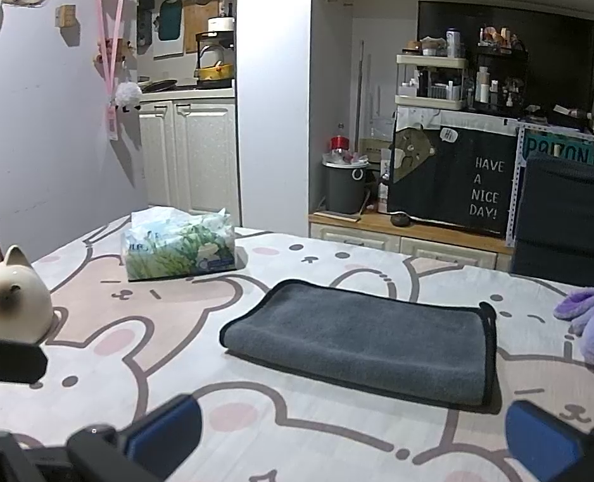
Which is the more faraway one, point (184, 161) or point (301, 365)? Format: JSON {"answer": "point (184, 161)"}
Would you say point (255, 83) or point (184, 264) is farther from the camera? Format: JSON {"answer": "point (255, 83)"}
how far is point (313, 30) from point (184, 161) in real life
I need it in cm. Format: JSON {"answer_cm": 113}
From point (427, 30), how far is point (255, 83) (cm)? Format: JSON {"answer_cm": 97}
From point (184, 264), how far is point (301, 365) (cm)? Format: JSON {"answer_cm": 30}
